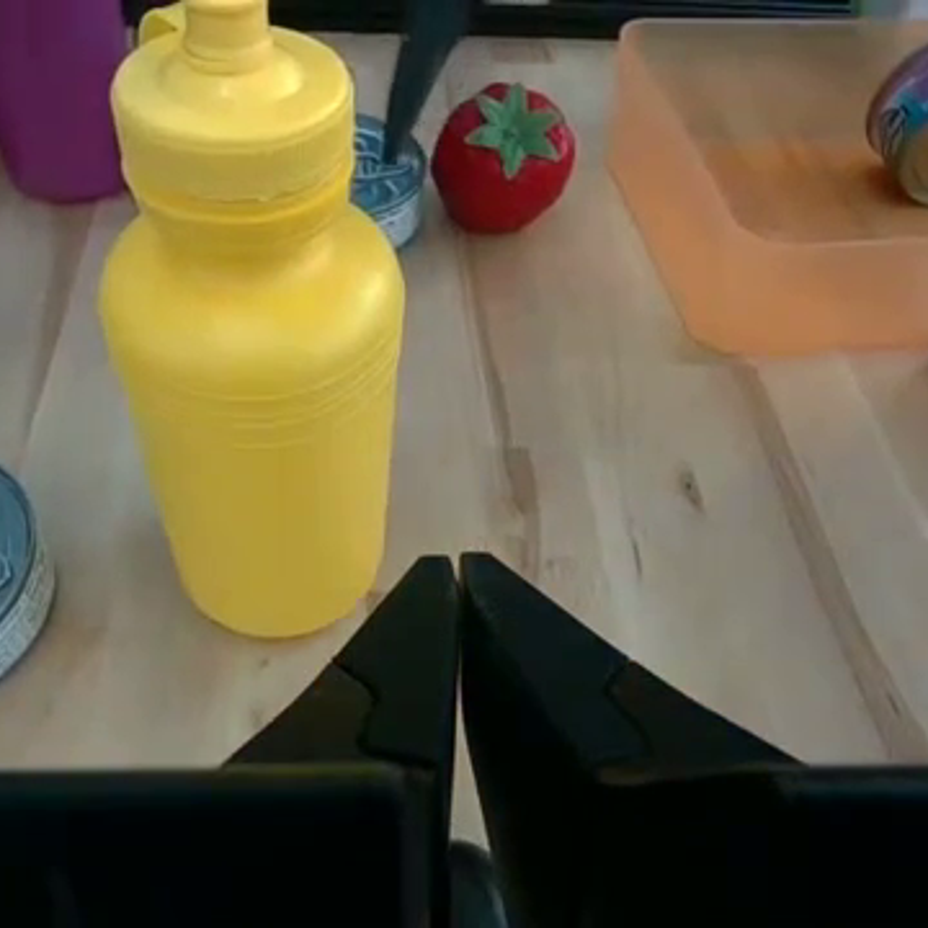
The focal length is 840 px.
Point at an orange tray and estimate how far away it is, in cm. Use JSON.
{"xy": [784, 179], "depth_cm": 46.2}
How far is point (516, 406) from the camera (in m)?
0.351
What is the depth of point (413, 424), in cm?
34.3
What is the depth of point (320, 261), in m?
0.179
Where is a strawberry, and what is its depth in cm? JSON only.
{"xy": [503, 155], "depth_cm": 37.7}
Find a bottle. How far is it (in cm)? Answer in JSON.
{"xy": [248, 362], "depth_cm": 18.4}
